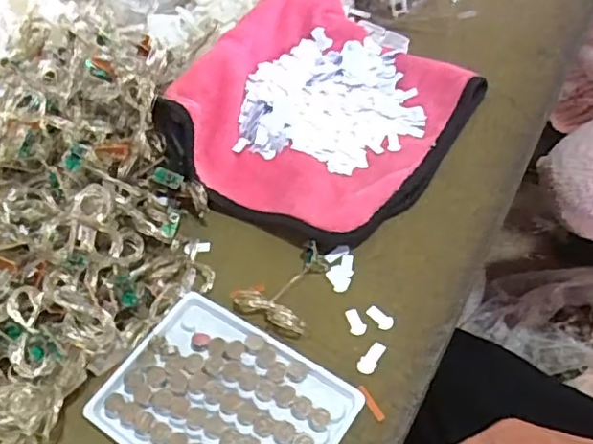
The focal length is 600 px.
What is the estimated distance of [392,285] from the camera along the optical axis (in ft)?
1.21

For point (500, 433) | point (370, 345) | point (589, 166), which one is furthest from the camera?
point (589, 166)

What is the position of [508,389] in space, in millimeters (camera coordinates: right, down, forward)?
(183, 145, 518)

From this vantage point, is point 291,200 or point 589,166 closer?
point 291,200

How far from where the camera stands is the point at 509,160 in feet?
1.39

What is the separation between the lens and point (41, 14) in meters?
0.46

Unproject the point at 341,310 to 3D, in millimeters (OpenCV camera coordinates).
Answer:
(27, 54, 363)

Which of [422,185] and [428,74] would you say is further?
[428,74]

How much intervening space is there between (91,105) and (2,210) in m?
0.10

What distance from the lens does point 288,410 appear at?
321mm

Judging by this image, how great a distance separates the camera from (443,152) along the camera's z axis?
0.42m

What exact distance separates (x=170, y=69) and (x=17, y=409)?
11.54 inches

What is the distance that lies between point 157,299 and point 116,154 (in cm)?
9.9

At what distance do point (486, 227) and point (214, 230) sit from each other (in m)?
0.18

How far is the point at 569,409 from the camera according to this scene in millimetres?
506

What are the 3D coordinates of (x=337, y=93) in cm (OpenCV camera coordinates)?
(3.2, -10.0, 46.4)

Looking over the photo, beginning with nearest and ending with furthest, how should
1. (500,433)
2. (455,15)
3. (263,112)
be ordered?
(500,433), (263,112), (455,15)

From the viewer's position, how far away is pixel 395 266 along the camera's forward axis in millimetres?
378

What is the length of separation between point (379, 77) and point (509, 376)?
0.937 ft

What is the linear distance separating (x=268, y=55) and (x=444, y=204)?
185mm

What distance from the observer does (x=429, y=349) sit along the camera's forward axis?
1.120 feet

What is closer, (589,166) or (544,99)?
(544,99)

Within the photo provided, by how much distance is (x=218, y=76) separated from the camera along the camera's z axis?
0.45 meters
